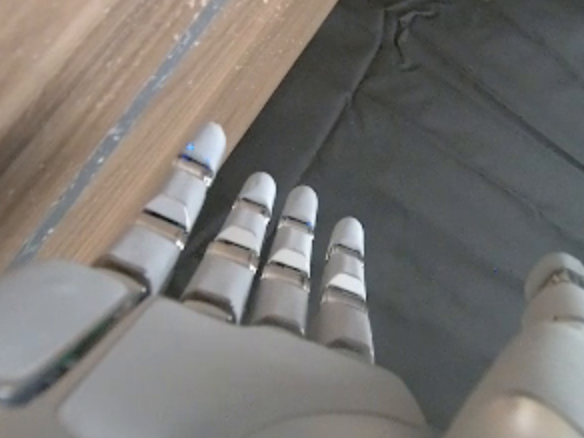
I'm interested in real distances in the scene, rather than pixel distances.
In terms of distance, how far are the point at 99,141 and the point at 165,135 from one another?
8.0cm

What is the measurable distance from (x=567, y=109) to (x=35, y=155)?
630 mm

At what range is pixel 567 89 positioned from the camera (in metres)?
0.585

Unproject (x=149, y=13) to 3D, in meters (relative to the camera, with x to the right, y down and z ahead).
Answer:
(-0.068, -0.092, 0.225)

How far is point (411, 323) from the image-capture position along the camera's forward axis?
0.547 metres

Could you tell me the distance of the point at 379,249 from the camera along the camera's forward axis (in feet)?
1.813

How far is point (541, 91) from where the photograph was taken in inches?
22.95

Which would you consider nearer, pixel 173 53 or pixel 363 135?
pixel 173 53

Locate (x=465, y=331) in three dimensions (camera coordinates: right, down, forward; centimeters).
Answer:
(22.4, 13.3, 54.9)

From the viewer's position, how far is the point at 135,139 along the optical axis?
11.42 inches

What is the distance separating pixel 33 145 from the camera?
8.07 inches

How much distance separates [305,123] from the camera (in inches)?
22.06

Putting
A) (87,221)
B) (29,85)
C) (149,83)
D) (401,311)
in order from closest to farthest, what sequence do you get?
(29,85) < (149,83) < (87,221) < (401,311)

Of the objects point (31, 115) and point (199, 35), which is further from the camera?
point (199, 35)

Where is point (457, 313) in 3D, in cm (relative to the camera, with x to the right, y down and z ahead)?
(21.4, 11.2, 55.0)

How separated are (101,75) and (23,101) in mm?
43

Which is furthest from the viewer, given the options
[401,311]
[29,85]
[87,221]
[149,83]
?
[401,311]

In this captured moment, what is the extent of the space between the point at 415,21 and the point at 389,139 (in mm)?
154

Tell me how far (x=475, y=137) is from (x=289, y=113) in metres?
0.247

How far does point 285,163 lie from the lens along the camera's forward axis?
55.4 centimetres

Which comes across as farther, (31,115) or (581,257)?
(581,257)

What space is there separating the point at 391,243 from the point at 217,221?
8.52 inches

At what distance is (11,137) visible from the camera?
0.625 ft
